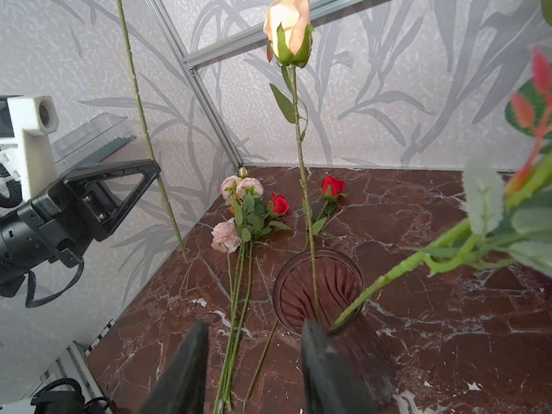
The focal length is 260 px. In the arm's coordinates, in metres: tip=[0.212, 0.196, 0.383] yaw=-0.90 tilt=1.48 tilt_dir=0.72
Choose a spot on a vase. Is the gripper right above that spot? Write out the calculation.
Vase: pixel (324, 290)
Where the gripper would land: below the image
Error right in the image ≈ 0.005 m
Error up in the image ≈ 0.147 m
Image right, in the arm's axes = (cos(yaw), sin(yaw)) = (cos(-0.90), sin(-0.90)) = (0.622, -0.783)
Image up, in the arm's axes = (-sin(yaw), cos(yaw)) = (0.783, 0.622)
Move = error right · image right + error up · image up = 0.005 · (0.622, -0.783) + 0.147 · (0.783, 0.622) = (0.118, 0.088) m
New position = tip + move = (0.212, 0.196) + (0.118, 0.088) = (0.330, 0.284) m
Distance to move = √(0.118² + 0.088²) = 0.147 m
Lined up (within 0.02 m)? 0.147 ≥ 0.02, so no
